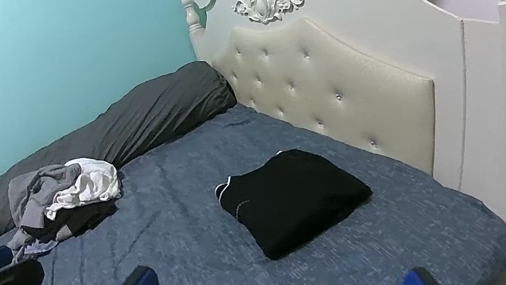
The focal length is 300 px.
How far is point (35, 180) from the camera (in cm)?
79.7
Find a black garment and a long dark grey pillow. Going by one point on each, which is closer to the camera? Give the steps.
Black garment: pixel (299, 194), depth ≈ 54.3 cm
Long dark grey pillow: pixel (164, 106), depth ≈ 106.6 cm
Compare the depths: 54.3 < 106.6
Closer to the camera: black garment
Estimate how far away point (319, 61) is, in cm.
66.4
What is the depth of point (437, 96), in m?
0.463
